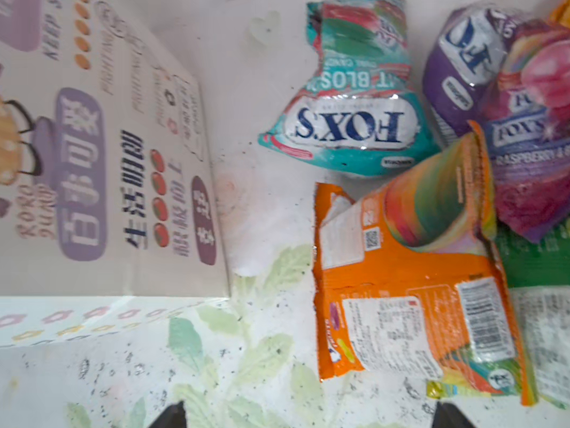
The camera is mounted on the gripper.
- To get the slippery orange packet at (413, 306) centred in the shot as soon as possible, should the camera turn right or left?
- right
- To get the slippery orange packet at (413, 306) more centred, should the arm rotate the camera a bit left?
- no
